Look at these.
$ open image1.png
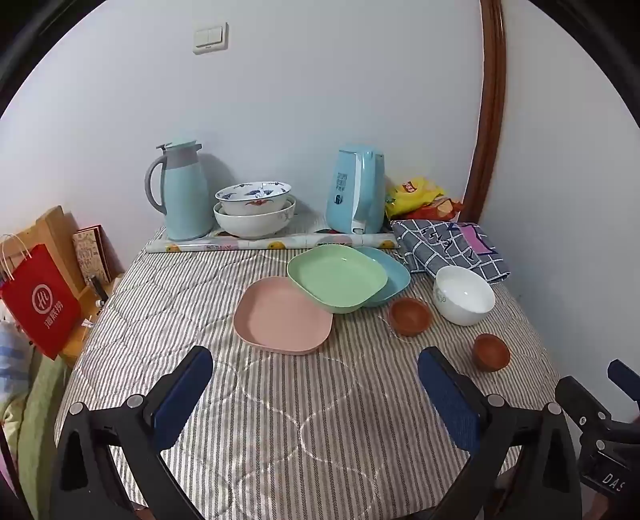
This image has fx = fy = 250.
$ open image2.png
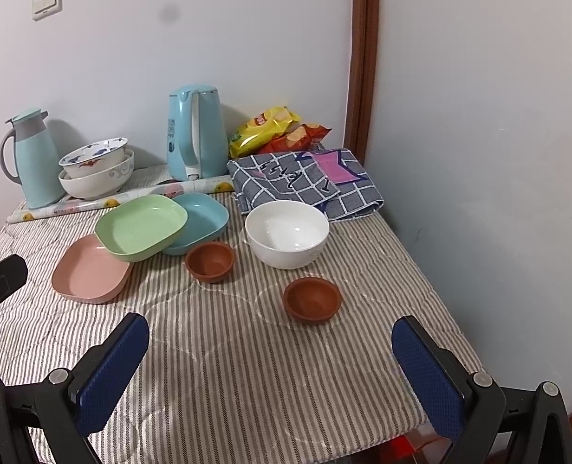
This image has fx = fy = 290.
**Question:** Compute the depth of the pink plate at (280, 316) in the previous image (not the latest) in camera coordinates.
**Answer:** 38 centimetres

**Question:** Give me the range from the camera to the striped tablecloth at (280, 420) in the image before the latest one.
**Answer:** 26 centimetres

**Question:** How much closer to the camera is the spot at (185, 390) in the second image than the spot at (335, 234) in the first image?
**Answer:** 29 centimetres

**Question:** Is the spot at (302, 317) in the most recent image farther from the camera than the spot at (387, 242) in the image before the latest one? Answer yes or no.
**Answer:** no

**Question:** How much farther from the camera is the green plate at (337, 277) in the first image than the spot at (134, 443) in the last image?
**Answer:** 21 centimetres

